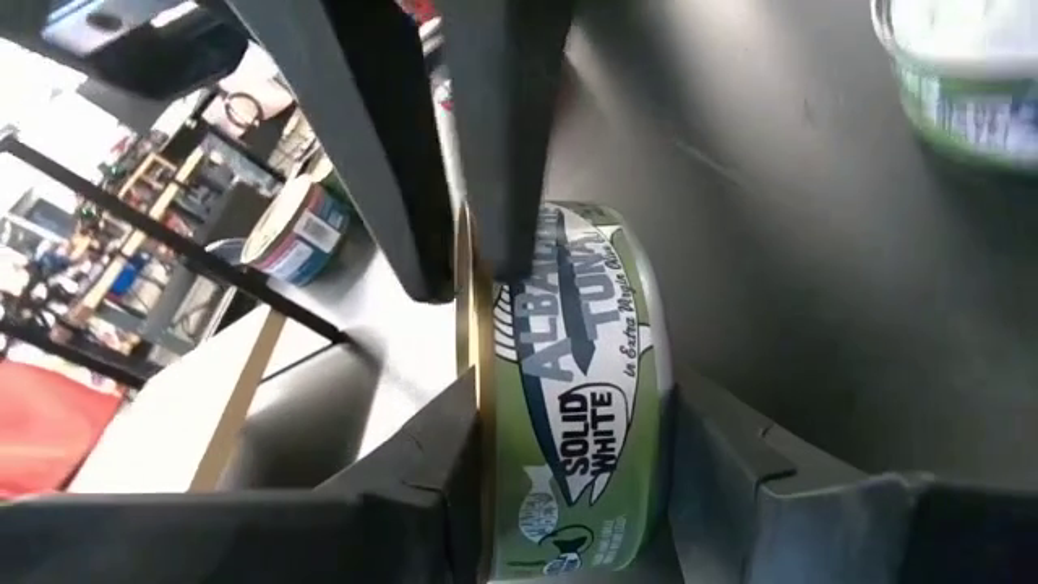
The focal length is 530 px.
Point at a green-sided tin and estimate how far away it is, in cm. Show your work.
Position in the image: (578, 375)
Endpoints: (483, 395), (671, 379)
Span in the image = sqrt((671 - 483)^2 + (395 - 379)^2) = 189 px
Actual span ≈ 3.1 cm
Depth = focal length * actual span / span in the image = 530 * 3.1 / 189 = 8.7 cm
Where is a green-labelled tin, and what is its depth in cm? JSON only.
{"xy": [960, 46], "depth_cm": 11.0}
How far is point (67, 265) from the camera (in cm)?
319.4
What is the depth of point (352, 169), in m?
0.079
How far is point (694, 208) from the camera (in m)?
0.180
